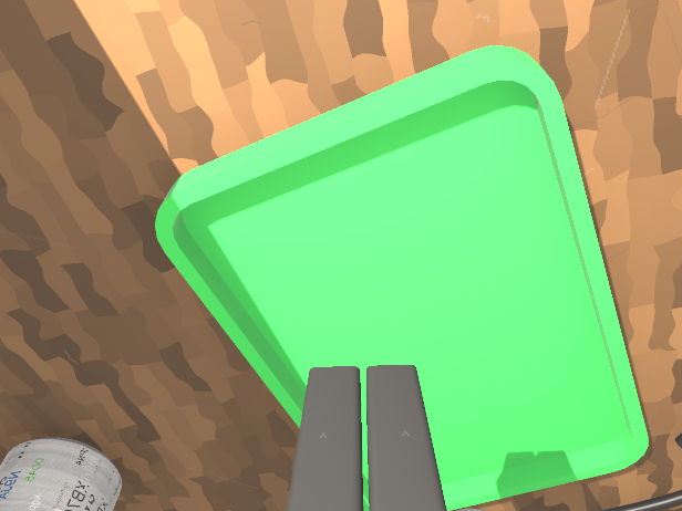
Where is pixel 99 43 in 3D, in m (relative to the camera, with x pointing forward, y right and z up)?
(0.166, -0.069, 0.060)

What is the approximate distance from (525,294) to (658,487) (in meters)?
0.148

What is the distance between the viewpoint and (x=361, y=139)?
17.6 centimetres

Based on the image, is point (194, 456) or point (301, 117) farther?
point (194, 456)

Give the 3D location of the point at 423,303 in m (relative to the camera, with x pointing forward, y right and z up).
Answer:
(0.213, 0.030, -0.018)

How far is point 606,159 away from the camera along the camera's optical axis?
18.0 centimetres

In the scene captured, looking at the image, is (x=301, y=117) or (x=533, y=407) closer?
(x=301, y=117)

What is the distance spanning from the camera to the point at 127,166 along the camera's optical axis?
0.618ft

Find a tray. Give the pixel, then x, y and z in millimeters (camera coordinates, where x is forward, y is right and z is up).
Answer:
(426, 270), at (204, 30, -5)

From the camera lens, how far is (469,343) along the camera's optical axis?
22.3 centimetres

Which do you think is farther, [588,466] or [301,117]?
[588,466]

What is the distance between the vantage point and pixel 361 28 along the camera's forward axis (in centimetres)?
16.0

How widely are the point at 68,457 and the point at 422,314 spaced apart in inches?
6.63

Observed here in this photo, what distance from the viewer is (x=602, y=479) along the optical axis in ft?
0.902

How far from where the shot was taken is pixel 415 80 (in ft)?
0.535

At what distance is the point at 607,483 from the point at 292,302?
0.184 m

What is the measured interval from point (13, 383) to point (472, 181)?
206 mm

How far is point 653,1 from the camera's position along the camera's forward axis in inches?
6.02
